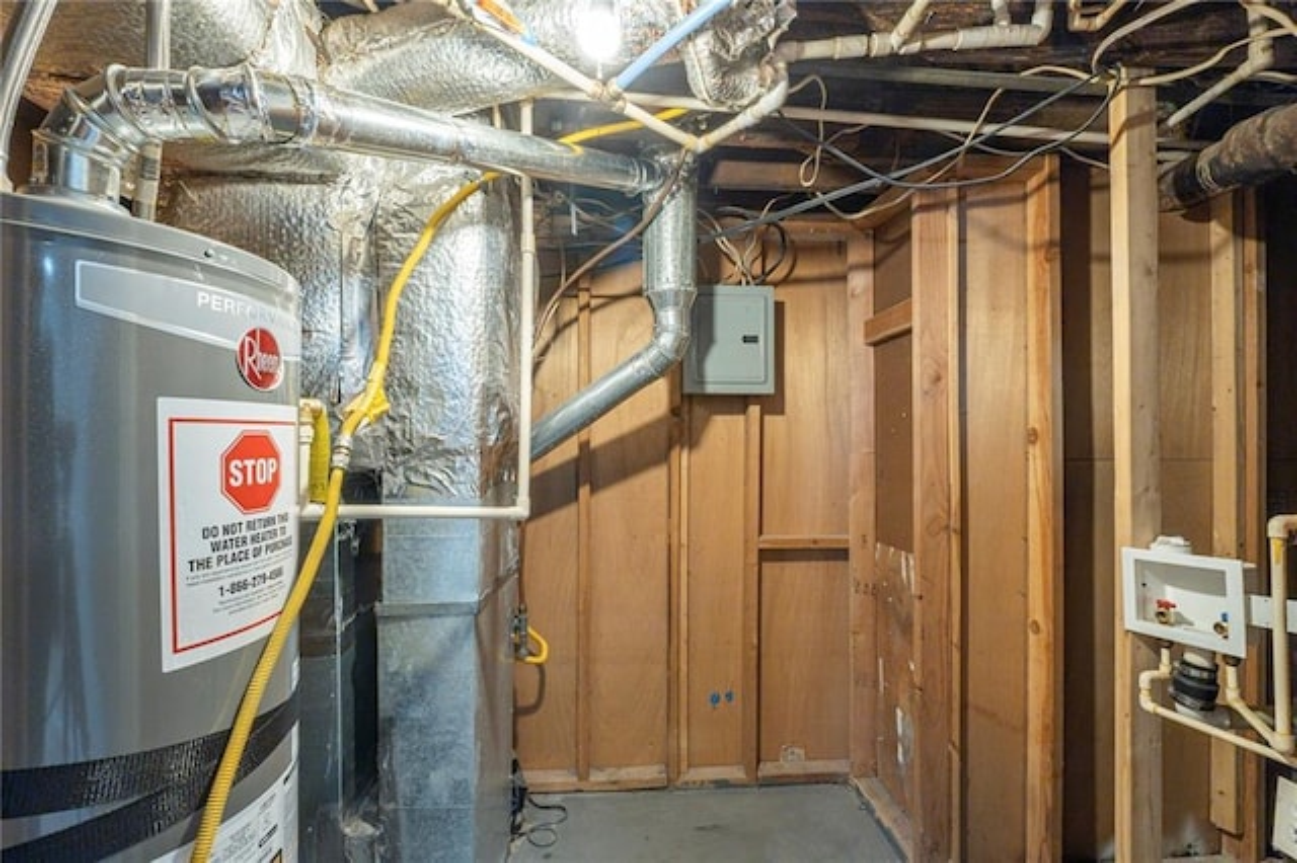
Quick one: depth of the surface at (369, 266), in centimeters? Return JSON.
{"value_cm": 163.7}
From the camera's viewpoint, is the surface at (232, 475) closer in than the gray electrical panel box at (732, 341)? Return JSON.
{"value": true}
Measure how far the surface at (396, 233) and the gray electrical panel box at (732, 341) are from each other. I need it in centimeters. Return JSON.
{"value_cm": 122.8}
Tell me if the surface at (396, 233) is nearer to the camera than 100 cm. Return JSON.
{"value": false}
